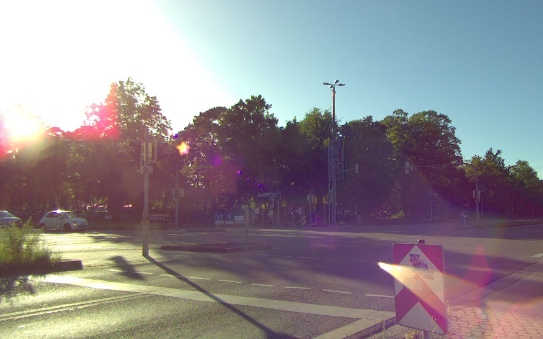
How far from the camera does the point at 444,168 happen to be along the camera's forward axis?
7813cm

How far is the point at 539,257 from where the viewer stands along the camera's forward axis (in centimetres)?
1111

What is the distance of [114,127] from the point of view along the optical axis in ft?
180

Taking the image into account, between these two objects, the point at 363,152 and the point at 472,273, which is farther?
the point at 363,152

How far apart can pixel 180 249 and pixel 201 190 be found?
3630cm

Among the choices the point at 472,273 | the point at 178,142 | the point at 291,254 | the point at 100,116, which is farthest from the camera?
the point at 178,142

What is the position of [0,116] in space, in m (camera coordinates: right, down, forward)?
(-48.69, -9.09, 73.24)

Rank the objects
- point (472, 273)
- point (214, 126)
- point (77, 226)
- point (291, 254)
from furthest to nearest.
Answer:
point (214, 126) → point (77, 226) → point (291, 254) → point (472, 273)

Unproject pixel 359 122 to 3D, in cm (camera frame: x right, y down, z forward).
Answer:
(1449, -732, 6479)

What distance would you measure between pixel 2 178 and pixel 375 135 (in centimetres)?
6416

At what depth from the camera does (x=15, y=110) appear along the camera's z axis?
2809 inches

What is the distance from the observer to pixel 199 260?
9.85 metres

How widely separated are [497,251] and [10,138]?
79.5m

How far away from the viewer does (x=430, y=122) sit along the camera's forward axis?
73771 millimetres

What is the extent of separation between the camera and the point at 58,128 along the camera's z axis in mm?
75239

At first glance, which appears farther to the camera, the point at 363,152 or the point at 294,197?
the point at 363,152

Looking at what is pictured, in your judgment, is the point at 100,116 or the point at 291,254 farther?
the point at 100,116

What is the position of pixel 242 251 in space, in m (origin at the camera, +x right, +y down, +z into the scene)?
(-0.88, 2.41, 11.97)

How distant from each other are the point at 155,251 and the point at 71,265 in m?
3.11

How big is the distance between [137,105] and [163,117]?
22.7ft

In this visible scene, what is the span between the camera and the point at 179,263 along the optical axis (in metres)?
9.41

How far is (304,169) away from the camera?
5596 cm

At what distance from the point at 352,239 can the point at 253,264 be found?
8.57 m
